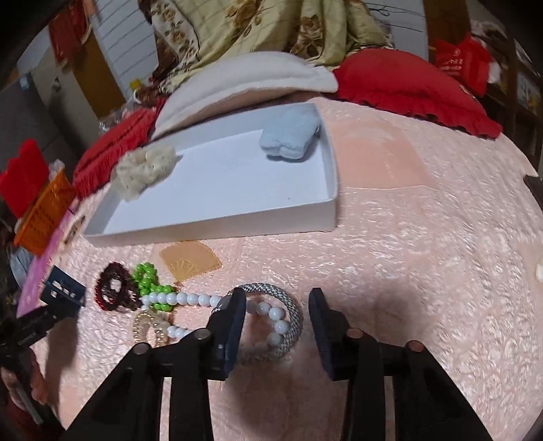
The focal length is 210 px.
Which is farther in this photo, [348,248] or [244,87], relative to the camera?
[244,87]

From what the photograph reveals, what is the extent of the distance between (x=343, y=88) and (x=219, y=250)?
36.8cm

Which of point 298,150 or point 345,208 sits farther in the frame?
point 298,150

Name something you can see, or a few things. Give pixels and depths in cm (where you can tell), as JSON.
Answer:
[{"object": "silver mesh bracelet", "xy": [292, 312]}, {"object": "white bead string", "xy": [190, 299]}, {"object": "white tray", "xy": [217, 227], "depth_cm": 16.6}, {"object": "gold coil tie", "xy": [148, 323]}, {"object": "cream scrunchie", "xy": [143, 171], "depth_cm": 25.4}]

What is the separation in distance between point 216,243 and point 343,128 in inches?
8.55

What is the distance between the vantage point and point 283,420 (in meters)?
0.091

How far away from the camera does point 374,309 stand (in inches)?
4.68

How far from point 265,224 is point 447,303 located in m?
0.150

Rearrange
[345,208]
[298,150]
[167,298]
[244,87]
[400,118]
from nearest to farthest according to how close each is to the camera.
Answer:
[167,298] → [345,208] → [298,150] → [400,118] → [244,87]

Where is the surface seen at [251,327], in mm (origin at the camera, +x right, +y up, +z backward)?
(-15, -58, -132)

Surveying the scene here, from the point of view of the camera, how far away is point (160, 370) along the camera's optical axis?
62 millimetres

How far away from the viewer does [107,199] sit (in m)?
0.261

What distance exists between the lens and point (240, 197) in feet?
0.677

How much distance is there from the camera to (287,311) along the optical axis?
0.438 ft

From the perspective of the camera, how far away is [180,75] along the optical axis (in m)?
0.614

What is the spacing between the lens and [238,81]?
0.301 m

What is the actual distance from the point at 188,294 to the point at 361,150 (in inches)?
9.01

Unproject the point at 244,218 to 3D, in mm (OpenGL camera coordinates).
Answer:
(-21, 17, -154)
